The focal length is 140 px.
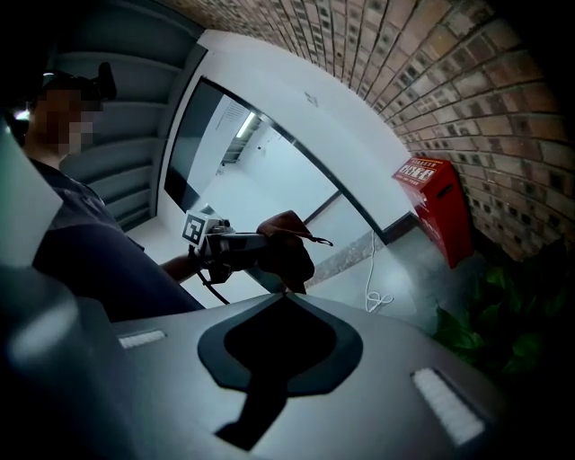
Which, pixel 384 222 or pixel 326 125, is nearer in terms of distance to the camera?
pixel 326 125

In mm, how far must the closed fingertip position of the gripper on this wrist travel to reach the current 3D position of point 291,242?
176

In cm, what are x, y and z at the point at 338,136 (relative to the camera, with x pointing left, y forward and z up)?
(-39.4, 87.8, 70.3)

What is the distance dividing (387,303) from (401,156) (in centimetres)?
97.9

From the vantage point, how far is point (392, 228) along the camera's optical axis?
104.0cm

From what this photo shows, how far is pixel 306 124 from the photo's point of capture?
0.907 meters

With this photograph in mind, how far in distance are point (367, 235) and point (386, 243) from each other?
38.0cm

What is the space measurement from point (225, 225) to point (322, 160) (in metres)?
0.991

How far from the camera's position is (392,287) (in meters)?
0.780

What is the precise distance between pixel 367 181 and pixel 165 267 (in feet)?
4.230

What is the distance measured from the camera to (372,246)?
128.5cm

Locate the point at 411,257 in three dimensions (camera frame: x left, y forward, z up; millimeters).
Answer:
(-939, 798, -219)

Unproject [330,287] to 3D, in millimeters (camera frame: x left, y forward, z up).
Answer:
(-476, 1369, -649)

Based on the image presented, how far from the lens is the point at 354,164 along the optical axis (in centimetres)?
94.0

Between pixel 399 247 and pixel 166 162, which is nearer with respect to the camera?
pixel 399 247

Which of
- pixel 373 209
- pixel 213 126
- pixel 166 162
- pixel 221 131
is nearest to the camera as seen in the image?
pixel 373 209

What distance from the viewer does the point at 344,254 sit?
5.336 ft

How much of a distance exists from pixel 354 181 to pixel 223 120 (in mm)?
2410

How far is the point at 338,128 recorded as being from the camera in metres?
0.852

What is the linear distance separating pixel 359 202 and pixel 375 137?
1.741 feet

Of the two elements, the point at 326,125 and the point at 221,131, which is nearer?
the point at 326,125

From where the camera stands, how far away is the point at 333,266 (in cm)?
163.7

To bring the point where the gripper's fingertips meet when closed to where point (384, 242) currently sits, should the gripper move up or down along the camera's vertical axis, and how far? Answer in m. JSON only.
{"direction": "down", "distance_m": 0.077}

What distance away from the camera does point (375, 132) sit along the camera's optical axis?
0.659 m

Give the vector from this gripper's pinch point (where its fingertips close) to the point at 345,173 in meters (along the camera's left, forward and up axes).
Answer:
(-0.482, 0.892, 0.493)

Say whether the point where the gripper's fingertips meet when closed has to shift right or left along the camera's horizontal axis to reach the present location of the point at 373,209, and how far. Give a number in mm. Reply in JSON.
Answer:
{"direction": "right", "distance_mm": 757}

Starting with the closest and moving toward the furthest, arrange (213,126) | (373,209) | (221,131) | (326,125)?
(326,125) < (373,209) < (213,126) < (221,131)
